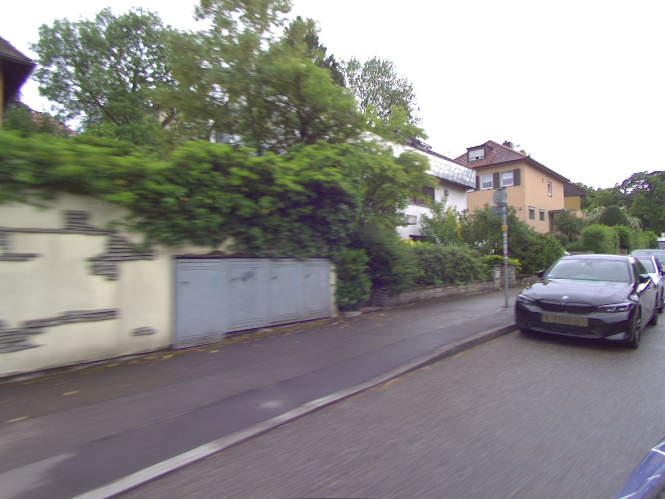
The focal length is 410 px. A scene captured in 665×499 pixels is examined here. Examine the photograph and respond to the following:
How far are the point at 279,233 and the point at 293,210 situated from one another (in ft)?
1.52

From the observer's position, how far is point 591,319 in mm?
6455

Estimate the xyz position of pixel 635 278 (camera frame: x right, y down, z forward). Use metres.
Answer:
(5.31, 0.49, 7.24)

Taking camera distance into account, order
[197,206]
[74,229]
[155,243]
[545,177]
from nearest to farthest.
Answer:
1. [74,229]
2. [155,243]
3. [197,206]
4. [545,177]

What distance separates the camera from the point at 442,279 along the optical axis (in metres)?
11.5

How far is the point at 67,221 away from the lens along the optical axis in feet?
16.7

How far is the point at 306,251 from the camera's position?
8.02 meters

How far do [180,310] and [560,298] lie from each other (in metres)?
6.01

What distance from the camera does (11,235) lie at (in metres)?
4.67

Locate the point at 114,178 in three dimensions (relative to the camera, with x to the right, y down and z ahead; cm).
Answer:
(-284, -89, 537)

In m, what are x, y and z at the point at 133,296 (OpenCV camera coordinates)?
(-2.72, 0.62, 5.65)

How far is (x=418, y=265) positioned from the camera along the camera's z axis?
10477 millimetres

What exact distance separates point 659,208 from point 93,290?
97746mm

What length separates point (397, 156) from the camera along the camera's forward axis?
1059 cm

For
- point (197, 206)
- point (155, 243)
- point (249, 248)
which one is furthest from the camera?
point (249, 248)

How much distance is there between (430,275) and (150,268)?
7671 millimetres

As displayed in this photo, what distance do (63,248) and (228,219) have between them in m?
2.39

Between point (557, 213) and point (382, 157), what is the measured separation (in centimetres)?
3532

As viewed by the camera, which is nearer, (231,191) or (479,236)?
(231,191)

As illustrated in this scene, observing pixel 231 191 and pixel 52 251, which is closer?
pixel 52 251

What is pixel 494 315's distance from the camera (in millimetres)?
8556

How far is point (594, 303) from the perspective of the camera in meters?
6.40

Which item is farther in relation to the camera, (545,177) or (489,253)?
(545,177)
